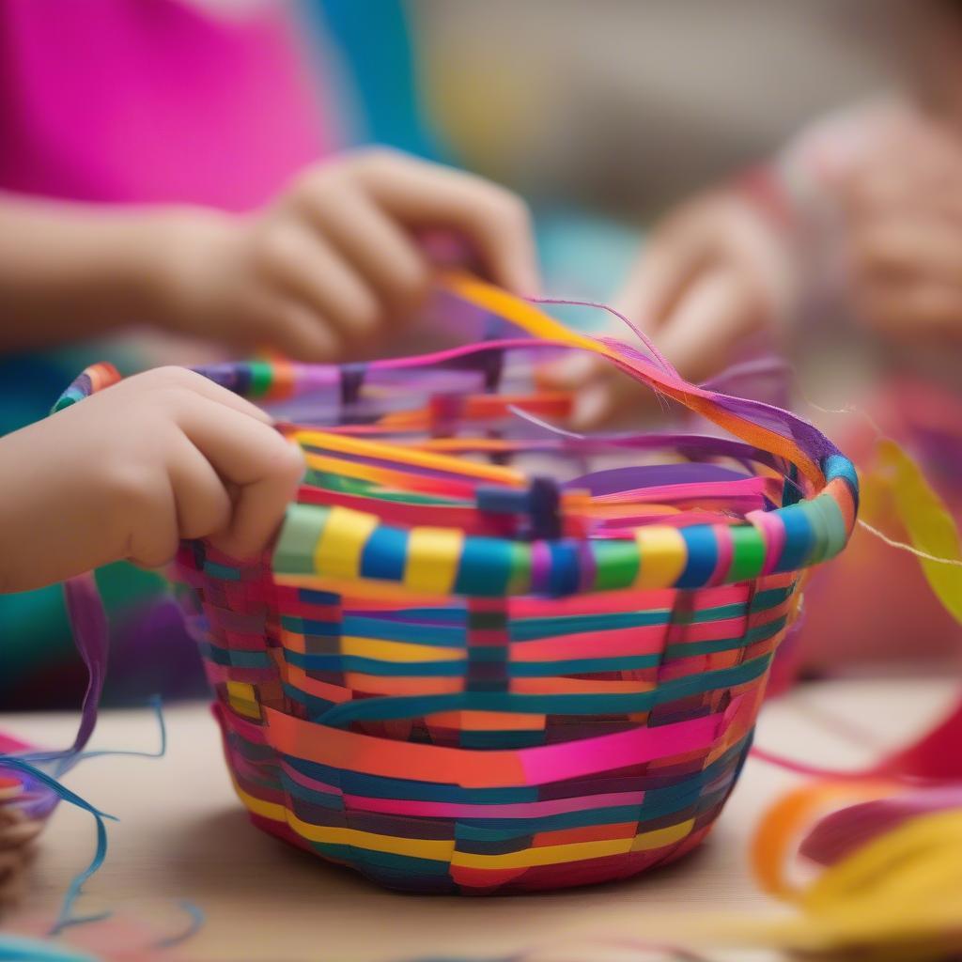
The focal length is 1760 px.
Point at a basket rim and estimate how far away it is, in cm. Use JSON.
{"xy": [545, 558], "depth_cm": 41.2}
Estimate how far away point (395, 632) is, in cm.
43.6
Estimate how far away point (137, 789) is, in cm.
54.1
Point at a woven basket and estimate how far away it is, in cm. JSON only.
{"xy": [506, 612], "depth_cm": 42.8}
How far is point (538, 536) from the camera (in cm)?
42.3
